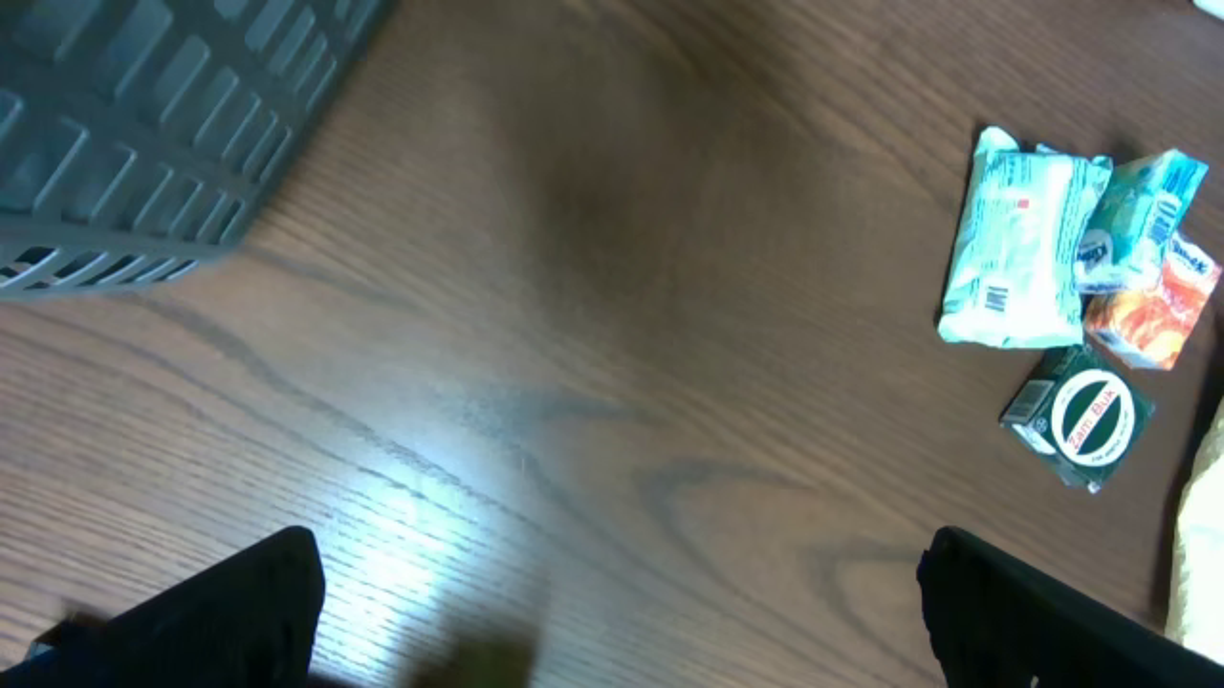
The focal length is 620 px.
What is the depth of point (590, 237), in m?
0.335
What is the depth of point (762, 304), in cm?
35.0
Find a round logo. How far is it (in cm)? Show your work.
Location: (1094, 404)
Edges: (1093, 369), (1093, 467)
Apparent size = 467 - 369 = 98 px
Physical size ≈ 5.7 cm
Distance = focal length * physical size / apparent size = 620 * 5.7 / 98 = 36.1 cm
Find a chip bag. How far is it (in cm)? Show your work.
Location: (1014, 308)
Edges: (1007, 347), (1046, 150)
Apparent size = sqrt((1046 - 1007)^2 + (347 - 150)^2) = 201 px
Physical size ≈ 11.1 cm
Distance = focal length * physical size / apparent size = 620 * 11.1 / 201 = 34.2 cm
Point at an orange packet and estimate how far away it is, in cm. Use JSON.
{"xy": [1140, 322], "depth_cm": 35.4}
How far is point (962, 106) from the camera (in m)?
0.367
